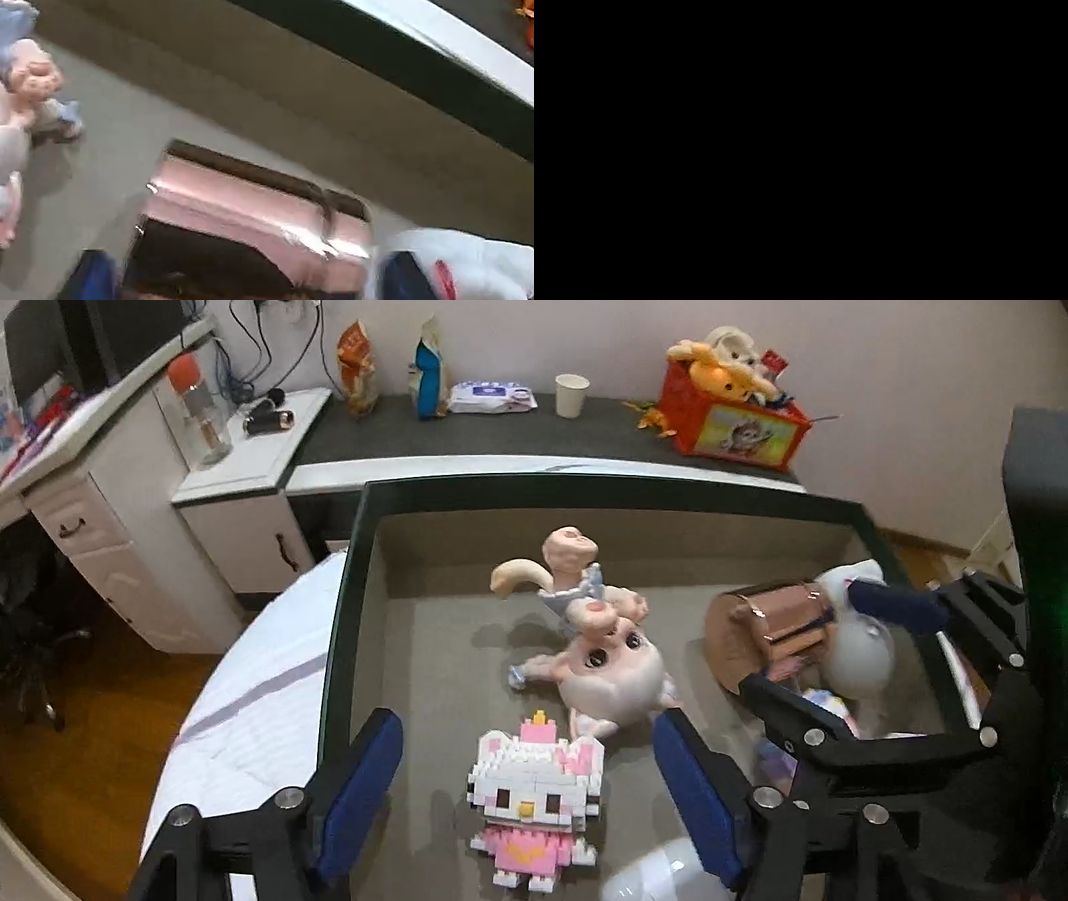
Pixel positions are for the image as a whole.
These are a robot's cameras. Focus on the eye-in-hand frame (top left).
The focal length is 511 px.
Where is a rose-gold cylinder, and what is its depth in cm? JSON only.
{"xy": [247, 236], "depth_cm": 11.2}
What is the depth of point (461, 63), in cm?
13.9
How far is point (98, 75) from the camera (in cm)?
17.3
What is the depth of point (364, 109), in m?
0.16
